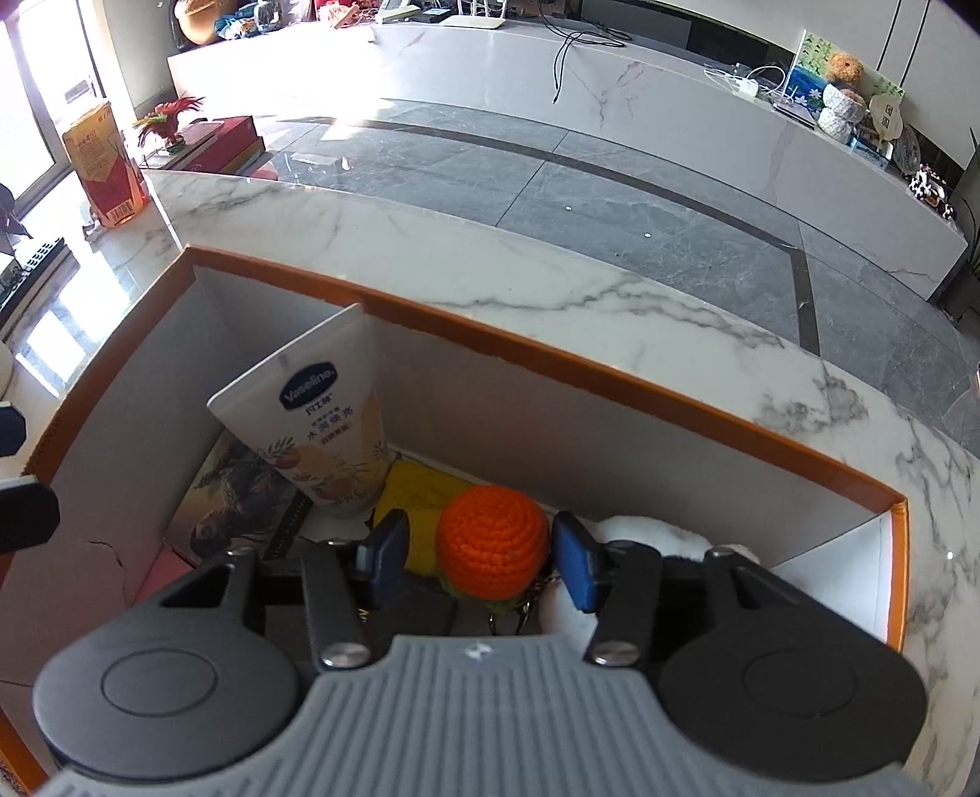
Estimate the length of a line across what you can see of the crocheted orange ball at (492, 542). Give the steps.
True size: about 4.1 cm
Edge pixels: (492, 486), (492, 600)
Size in pixels = 600 - 486 = 114 px
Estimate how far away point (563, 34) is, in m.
1.041
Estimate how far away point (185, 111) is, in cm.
54.7
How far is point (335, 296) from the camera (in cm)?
14.4
